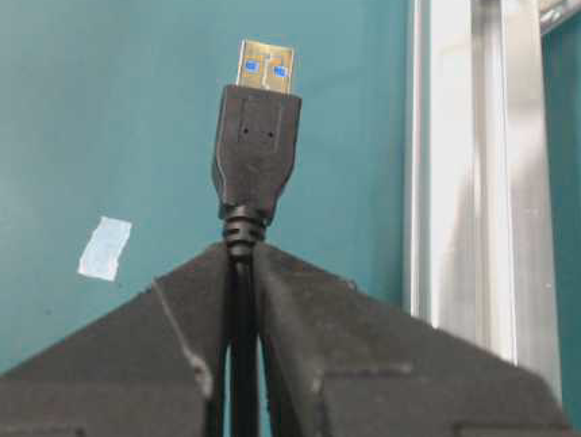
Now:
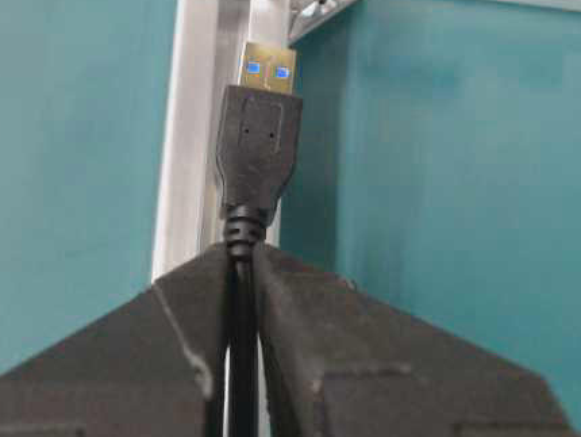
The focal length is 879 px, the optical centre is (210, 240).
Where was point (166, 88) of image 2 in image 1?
[403, 93]
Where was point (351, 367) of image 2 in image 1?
on the gripper
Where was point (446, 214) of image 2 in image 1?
out of view
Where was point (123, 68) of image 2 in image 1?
[360, 74]
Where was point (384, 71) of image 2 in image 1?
out of view
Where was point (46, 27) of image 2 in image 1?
[285, 38]
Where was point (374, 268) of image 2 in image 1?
out of view
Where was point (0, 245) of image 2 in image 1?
hidden
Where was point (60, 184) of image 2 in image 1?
[309, 183]
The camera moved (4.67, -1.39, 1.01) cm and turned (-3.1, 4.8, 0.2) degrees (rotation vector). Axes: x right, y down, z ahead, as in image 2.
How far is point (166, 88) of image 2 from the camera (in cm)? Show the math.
In image 1: (403, 93)
Lens distortion: small
Corrected for the turn = (403, 93) rotated by (3.1, -4.8, -0.2) degrees = (328, 46)
Disparity in x = 328 - 166 = 162 px
Pixels from centre = 328 - 210 = 118 px
Depth = (focal length * move right - pixels from centre * move ahead) / disparity = (879 * 4.67 - 118 * 1.01) / 162 = (4104.93 - 119.18) / 162 = 3985.75 / 162 = 24.6 cm
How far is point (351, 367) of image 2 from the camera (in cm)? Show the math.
In image 1: it moves with the camera, so can't triangulate
Depth by eye ≈ 8.5 cm
